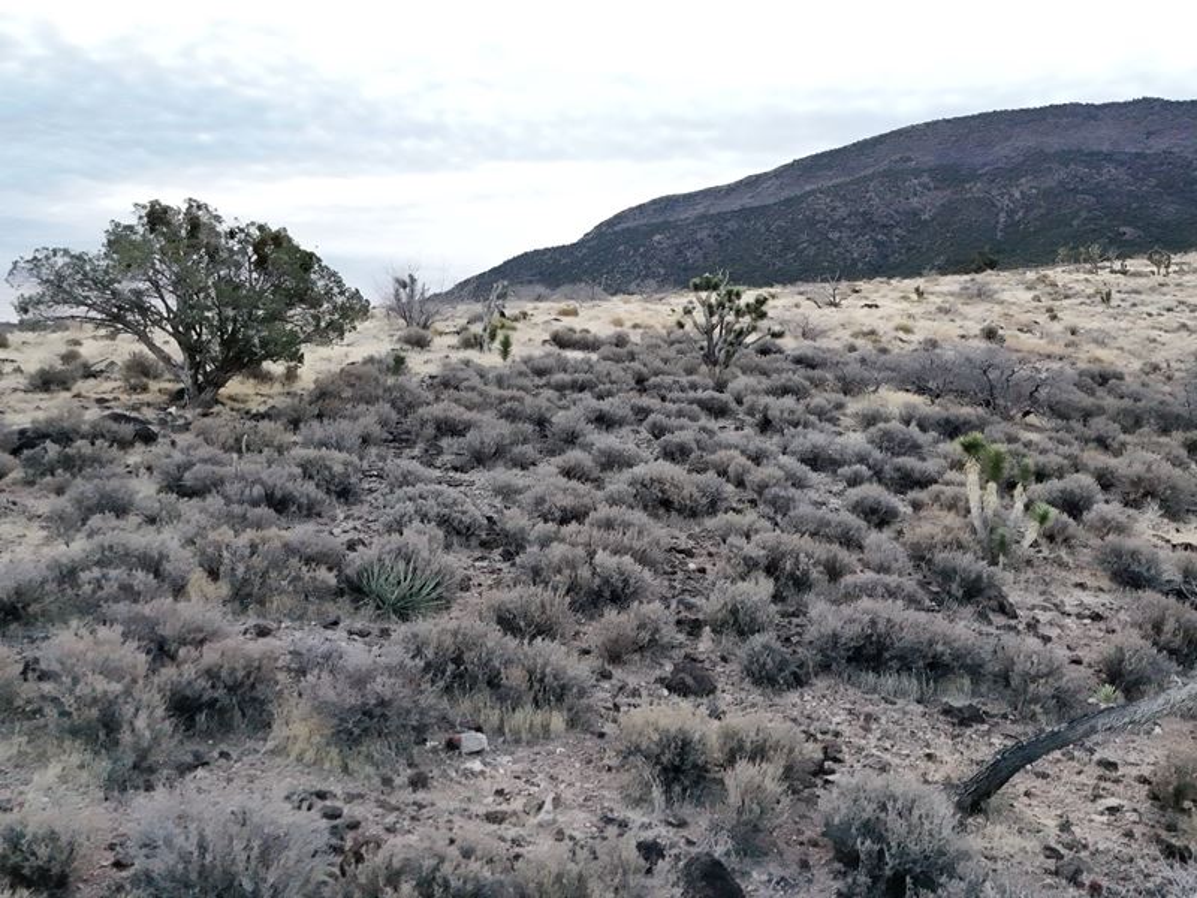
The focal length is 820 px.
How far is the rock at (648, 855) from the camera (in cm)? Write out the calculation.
Endpoints: (638, 840), (652, 872)
True size ≈ 20.0 cm
Apparent size = √((652 - 638)² + (872 - 840)²) = 35 px
Distance = focal length · true size / apparent size = 820 · 20.0 / 35 = 468.6 cm
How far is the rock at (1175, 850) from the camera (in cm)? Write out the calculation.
Endpoints: (1154, 840), (1196, 854)
True size ≈ 28.6 cm
Apparent size = √((1196 - 1154)² + (854 - 840)²) = 44 px
Distance = focal length · true size / apparent size = 820 · 28.6 / 44 = 533.0 cm
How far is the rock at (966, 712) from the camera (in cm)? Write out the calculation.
Endpoints: (941, 714), (986, 715)
True size ≈ 38.1 cm
Apparent size = √((986 - 941)² + (715 - 714)²) = 45 px
Distance = focal length · true size / apparent size = 820 · 38.1 / 45 = 694.3 cm
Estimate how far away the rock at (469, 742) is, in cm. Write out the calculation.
Endpoints: (444, 743), (488, 743)
True size ≈ 30.5 cm
Apparent size = 488 - 444 = 44 px
Distance = focal length · true size / apparent size = 820 · 30.5 / 44 = 568.4 cm
